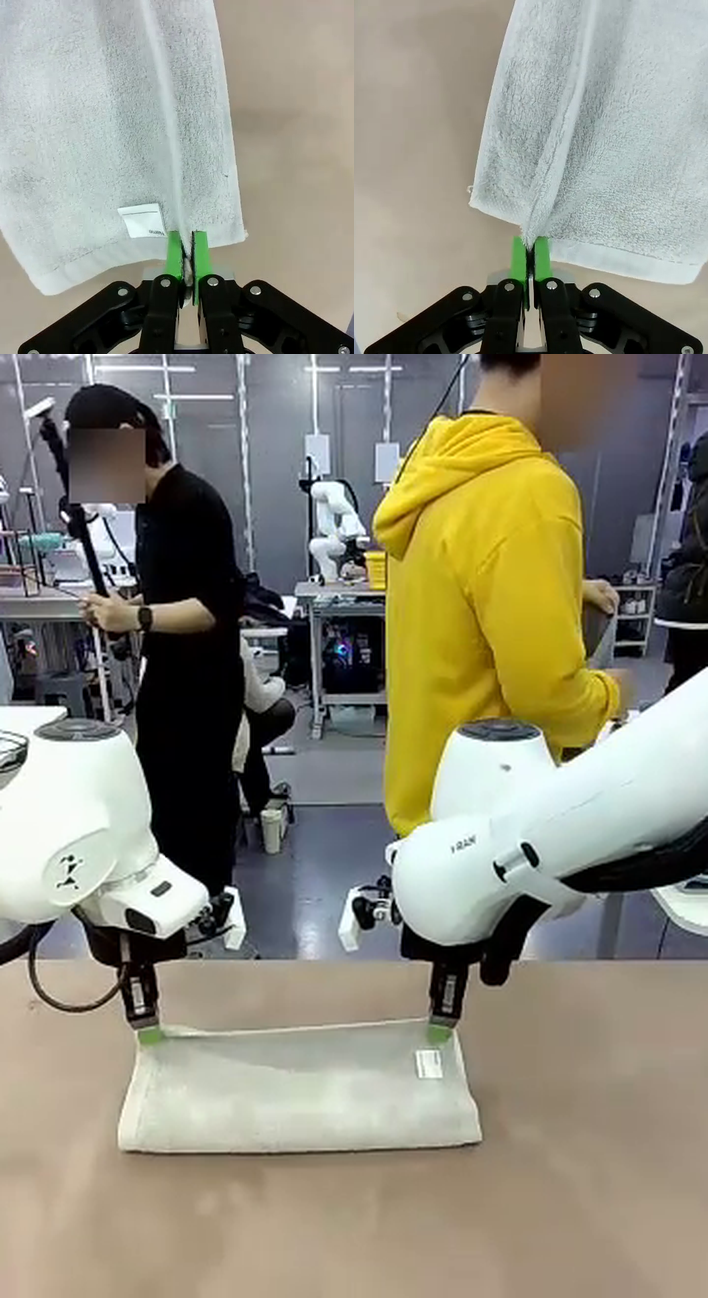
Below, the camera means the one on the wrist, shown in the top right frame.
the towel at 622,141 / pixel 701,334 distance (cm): 23.8
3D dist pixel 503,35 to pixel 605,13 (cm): 6.6
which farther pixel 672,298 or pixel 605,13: pixel 672,298
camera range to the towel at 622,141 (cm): 16.1
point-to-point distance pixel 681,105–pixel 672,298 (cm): 16.5
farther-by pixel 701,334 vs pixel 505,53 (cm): 5.8
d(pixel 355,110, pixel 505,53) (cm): 13.2
